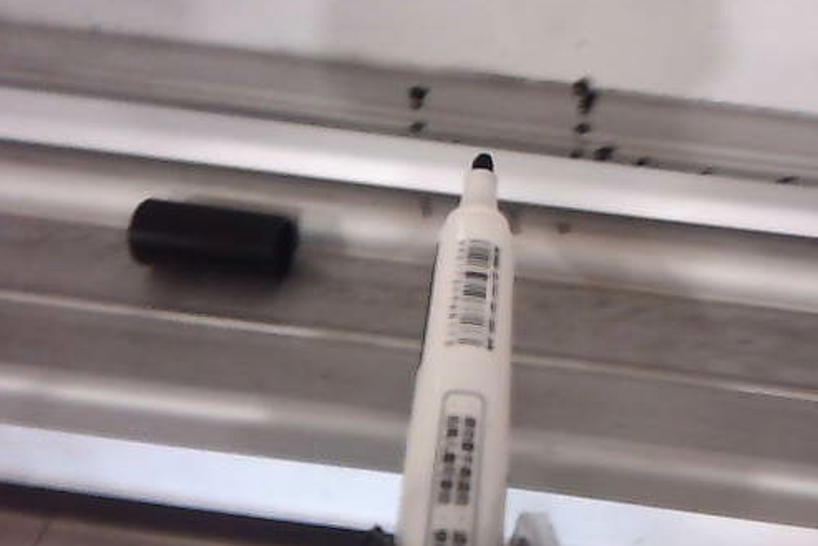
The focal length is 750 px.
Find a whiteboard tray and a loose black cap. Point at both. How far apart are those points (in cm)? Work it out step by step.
Whiteboard tray: at (764, 370), depth ~ 15.9 cm
Loose black cap: at (213, 234), depth ~ 16.4 cm
Offset in the image plane ~ 12.1 cm
Depth offset = 16.4 - 15.9 = 0.5 cm
Straight-line distance = sqrt(offset in the image plane**2 + depth offset**2) = sqrt(12.1**2 + 0.5**2) = 12.1 cm
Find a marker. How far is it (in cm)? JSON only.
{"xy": [462, 420], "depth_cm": 10.8}
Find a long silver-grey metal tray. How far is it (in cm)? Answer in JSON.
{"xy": [664, 352], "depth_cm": 16.1}
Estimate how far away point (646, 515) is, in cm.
13.8
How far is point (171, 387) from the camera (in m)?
0.145
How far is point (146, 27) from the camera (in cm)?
16.5
